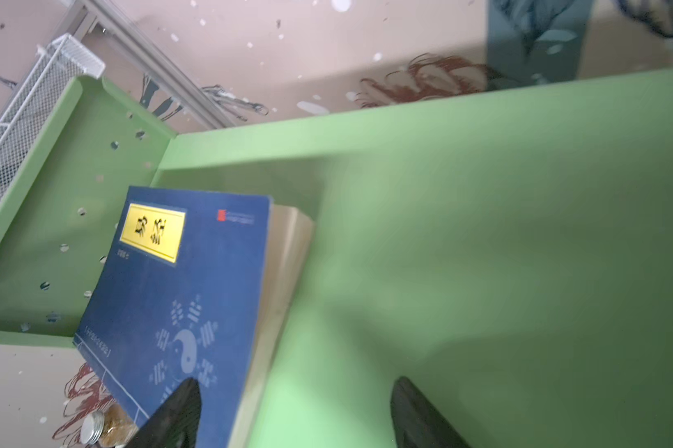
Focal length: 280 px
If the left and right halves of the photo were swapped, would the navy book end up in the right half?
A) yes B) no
A
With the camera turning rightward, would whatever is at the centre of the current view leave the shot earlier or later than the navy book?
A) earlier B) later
B
